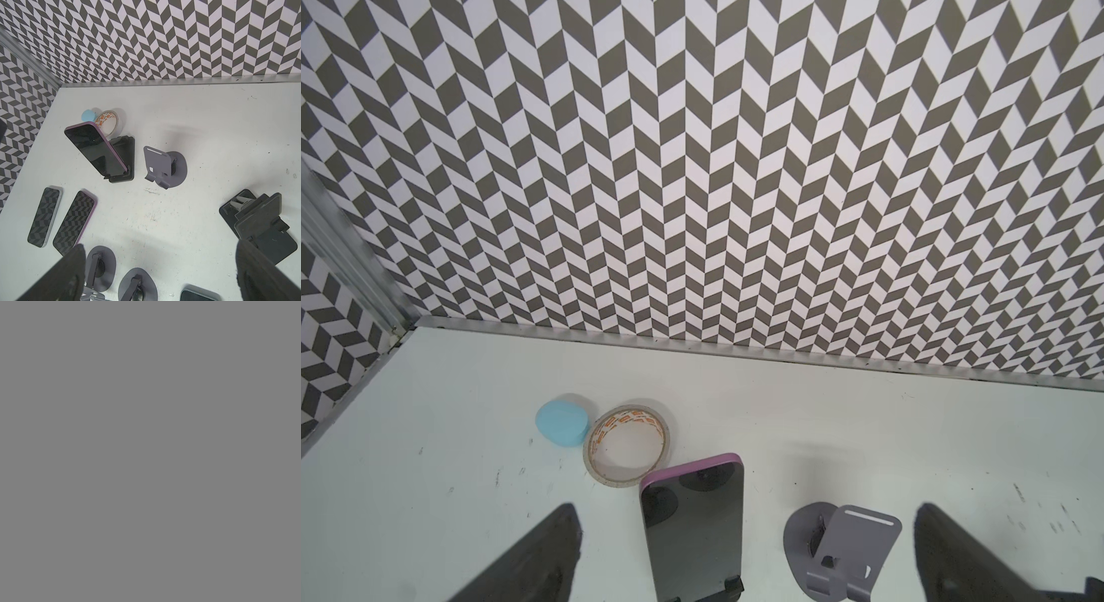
How much farther off is point <82, 80> than point <103, 274>? Roughly is fine. Answer in a sentence.

How much farther point <82, 80> is than point <103, 274> from the camera: 11in.

what depth is the phone at pixel <95, 150> at
Roughly is fine. Answer in a sentence.

The distance from the camera to the phone at pixel <95, 150> is 14in.

Let me know the depth of point <20, 29>. Roughly is fine. Answer in a sentence.

The camera is separated from point <20, 29> by 20in.

Looking at this photo, would you say point <221, 153> is nearer to the camera than point <59, 246>? True or false?

True

From the camera, how far is point <134, 120>? Roughly is fine. Answer in a sentence.

From the viewpoint of this photo, point <134, 120> is 19in away.

I need to know if point <295, 63> is closer than 6in to the camera. True or false?

False

What's the spatial distance between the phone at pixel <95, 150> and point <103, 274>? Roughly is fine. Answer in a sentence.

From the phone at pixel <95, 150> to point <103, 274> it is 10in.

